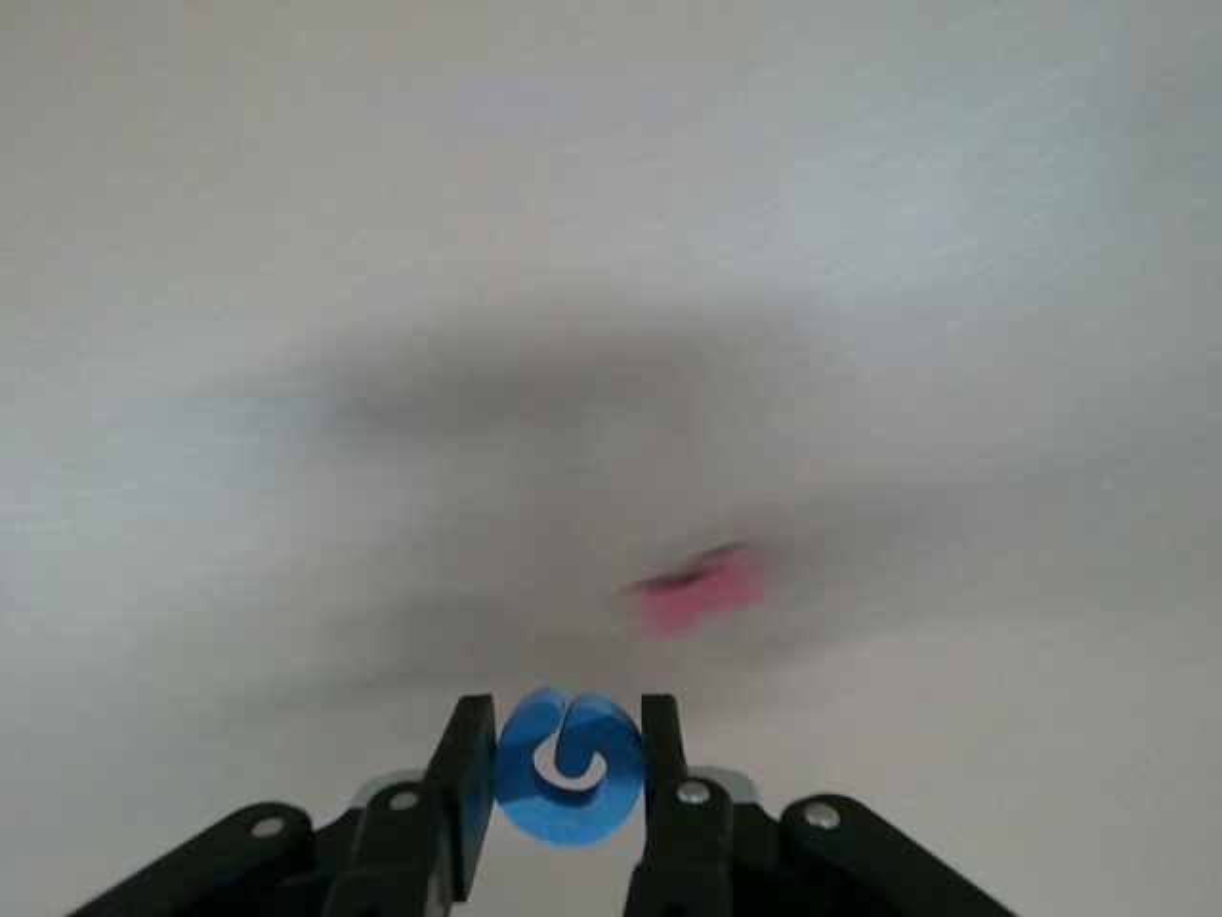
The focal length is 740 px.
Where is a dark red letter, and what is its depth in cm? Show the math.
Pixel: (699, 591)
Endpoints: (636, 616), (760, 565)
Size in the image = √((760 − 636)² + (616 − 565)²) = 134 px
Real size ≈ 3.7 cm
Depth = focal length × real size / size in the image = 740 × 3.7 / 134 = 20.4 cm
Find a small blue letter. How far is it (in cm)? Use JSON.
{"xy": [566, 768], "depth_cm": 14.6}
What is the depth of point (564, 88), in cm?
18.1
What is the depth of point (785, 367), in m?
0.191
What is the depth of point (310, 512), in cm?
21.0
